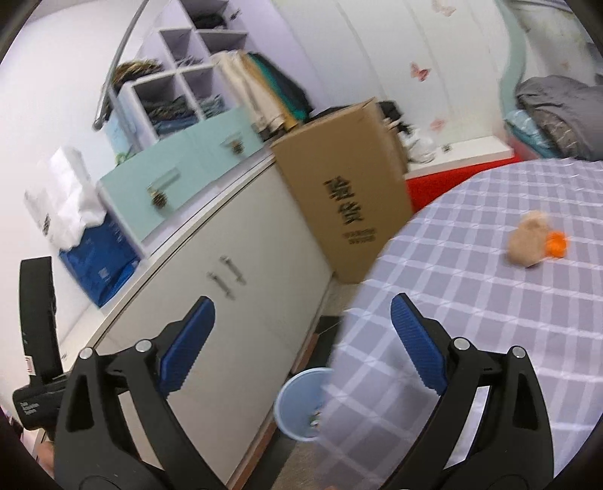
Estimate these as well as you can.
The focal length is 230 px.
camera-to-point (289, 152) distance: 35 in
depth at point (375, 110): 32 in
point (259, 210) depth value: 34 in
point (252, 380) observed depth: 27 in
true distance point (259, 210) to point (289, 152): 10 in
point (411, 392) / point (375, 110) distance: 37 in
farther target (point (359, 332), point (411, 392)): Point (359, 332)
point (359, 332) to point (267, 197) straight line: 31 in
